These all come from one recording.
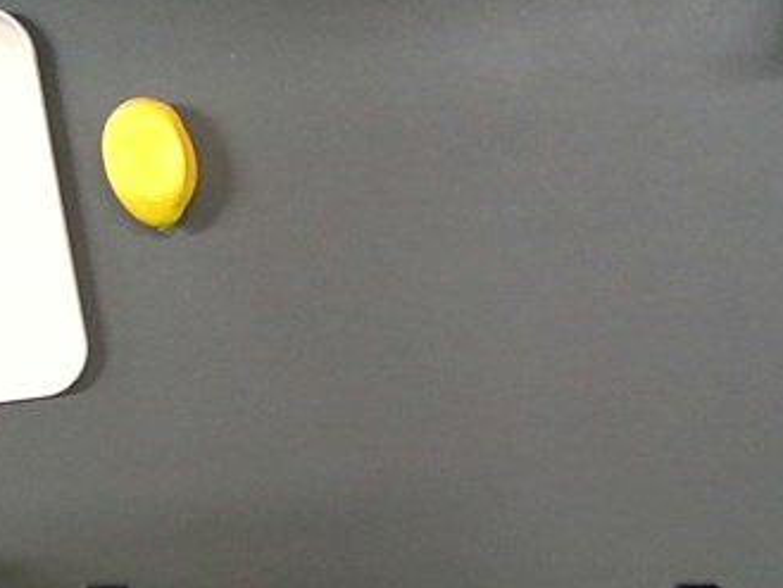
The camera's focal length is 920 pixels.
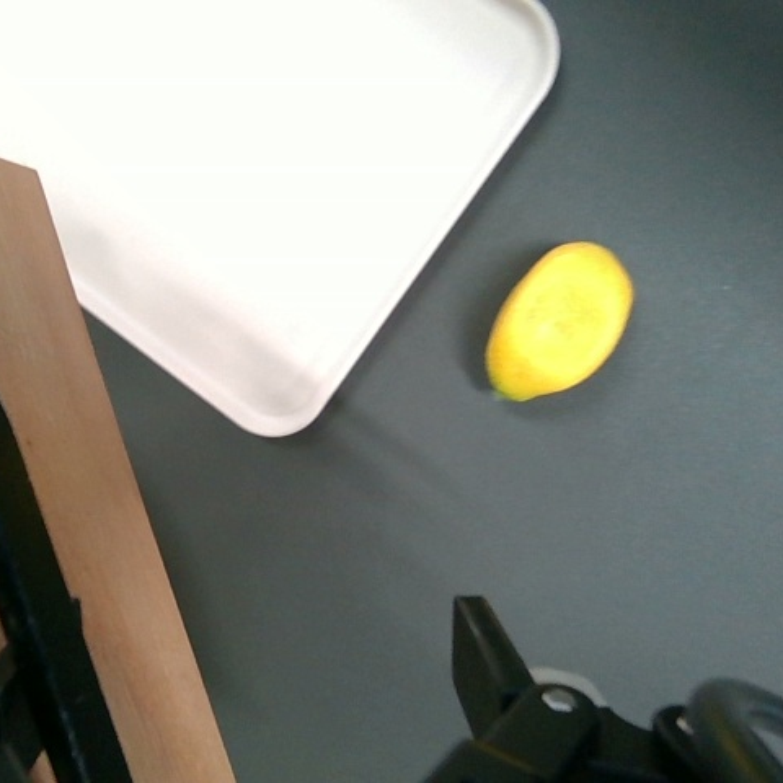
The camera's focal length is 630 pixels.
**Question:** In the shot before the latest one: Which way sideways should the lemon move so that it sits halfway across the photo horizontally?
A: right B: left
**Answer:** A

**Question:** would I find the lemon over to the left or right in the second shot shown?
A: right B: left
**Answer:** A

